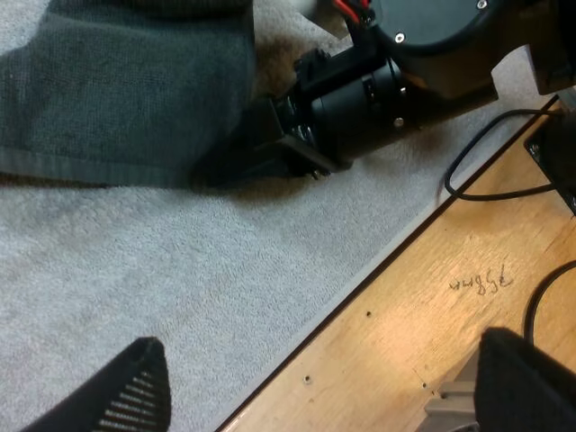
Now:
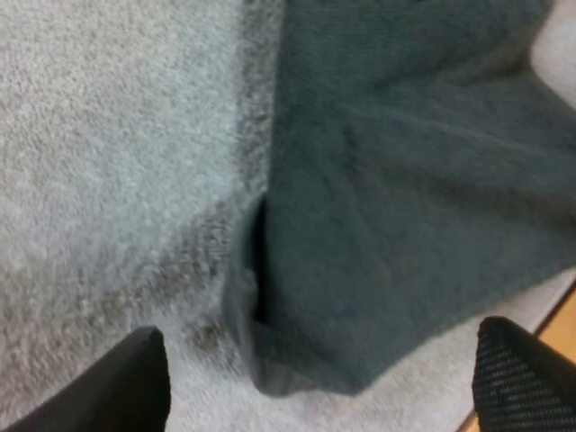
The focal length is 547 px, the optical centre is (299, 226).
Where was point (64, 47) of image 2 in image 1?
[3, 38]
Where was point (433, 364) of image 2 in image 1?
[301, 255]
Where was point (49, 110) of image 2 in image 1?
out of view
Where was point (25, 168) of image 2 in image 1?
out of view
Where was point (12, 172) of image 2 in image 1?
out of view
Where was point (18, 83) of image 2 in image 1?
out of view
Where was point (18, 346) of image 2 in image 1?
out of view
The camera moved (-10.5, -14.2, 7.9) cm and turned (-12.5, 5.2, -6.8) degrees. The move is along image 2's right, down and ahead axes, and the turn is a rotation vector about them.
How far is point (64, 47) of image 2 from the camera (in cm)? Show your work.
Same point in image 1: (3, 38)
Lens distortion: small
Without the rotation = (3, 38) rotated by (12.5, -5.2, 6.8) degrees = (-69, -171)
Disparity in y = -171 - 47 = -218 px
Pixels from centre = -171 - 226 = -397 px
Depth = (focal length × move down - pixels from centre × move ahead) / disparity = (547 × (-14.2) - (-397) × 7.9) / (-218) = (-7767.4 - (-3136.3)) / (-218) = -4631.1 / (-218) = 21.2 cm
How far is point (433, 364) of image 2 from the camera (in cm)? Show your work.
Same point in image 1: (301, 255)
Lens distortion: small
Without the rotation = (301, 255) rotated by (12.5, -5.2, 6.8) degrees = (255, 132)
Disparity in y = 132 - 364 = -232 px
Pixels from centre = 132 - 226 = -94 px
Depth = (focal length × move down - pixels from centre × move ahead) / disparity = (547 × (-14.2) - (-94) × 7.9) / (-232) = (-7767.4 - (-742.6)) / (-232) = -7024.8 / (-232) = 30.3 cm
